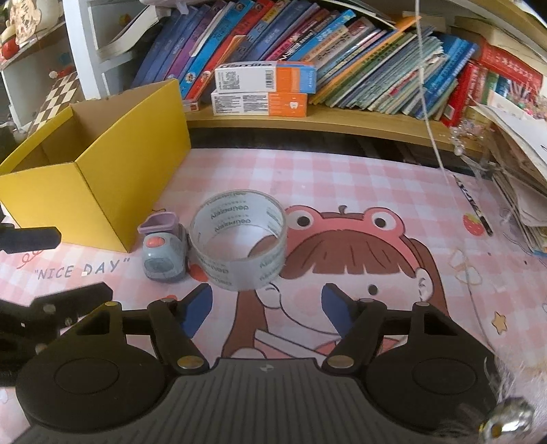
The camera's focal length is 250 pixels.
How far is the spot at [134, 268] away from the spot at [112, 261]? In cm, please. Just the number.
3.2
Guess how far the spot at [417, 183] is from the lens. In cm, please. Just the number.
30.9
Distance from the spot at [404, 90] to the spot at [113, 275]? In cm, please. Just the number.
49.5
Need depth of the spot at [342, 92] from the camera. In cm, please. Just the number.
36.5
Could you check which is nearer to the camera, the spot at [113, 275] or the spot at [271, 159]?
spot at [113, 275]
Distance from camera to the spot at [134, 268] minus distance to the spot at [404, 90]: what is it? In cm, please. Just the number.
-10.7
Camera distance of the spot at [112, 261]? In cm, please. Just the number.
23.8
